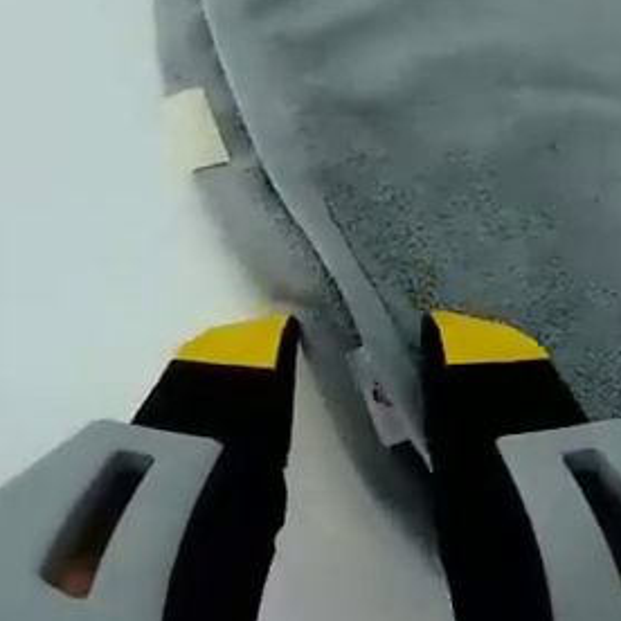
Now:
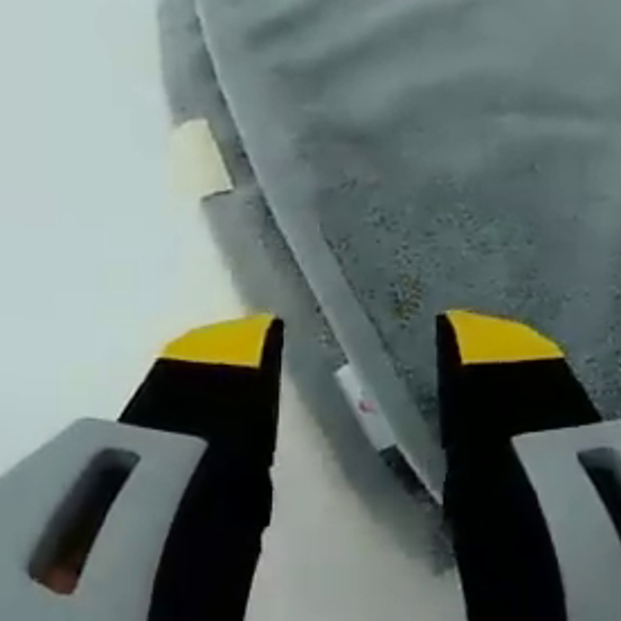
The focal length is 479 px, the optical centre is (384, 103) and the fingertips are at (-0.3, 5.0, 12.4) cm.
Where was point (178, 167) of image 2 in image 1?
[172, 138]
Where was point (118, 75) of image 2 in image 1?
[110, 45]
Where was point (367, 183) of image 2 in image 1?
[376, 157]
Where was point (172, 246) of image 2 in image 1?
[166, 221]
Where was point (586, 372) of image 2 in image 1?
[619, 365]
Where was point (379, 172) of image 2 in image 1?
[387, 146]
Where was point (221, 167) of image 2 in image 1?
[217, 139]
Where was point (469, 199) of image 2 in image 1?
[486, 178]
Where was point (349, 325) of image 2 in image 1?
[363, 309]
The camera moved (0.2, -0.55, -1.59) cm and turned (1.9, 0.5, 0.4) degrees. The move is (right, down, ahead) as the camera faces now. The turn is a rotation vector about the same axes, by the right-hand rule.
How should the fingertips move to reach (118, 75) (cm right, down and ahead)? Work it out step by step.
Match in image 1: (110, 45)
Lens distortion: too large to triangulate
Estimated depth ≈ 21.9 cm
Right of the camera ≈ -13.7 cm
Down from the camera ≈ -1.5 cm
Offset = (right, down, depth) − fingertips = (-13.7, -1.5, 21.9) − (-0.3, 5.0, 12.4) = (-13.4, -6.5, 9.5) cm
Would the fingertips close on that exact spot? no
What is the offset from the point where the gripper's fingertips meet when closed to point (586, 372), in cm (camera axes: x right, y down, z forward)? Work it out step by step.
Match in image 1: (619, 365)
Lens distortion: too large to triangulate
Estimated depth ≈ 13.8 cm
Right of the camera ≈ 7.1 cm
Down from the camera ≈ 9.4 cm
Offset = (right, down, depth) − fingertips = (7.1, 9.4, 13.8) − (-0.3, 5.0, 12.4) = (7.4, 4.4, 1.4) cm
Would the fingertips close on that exact spot? no
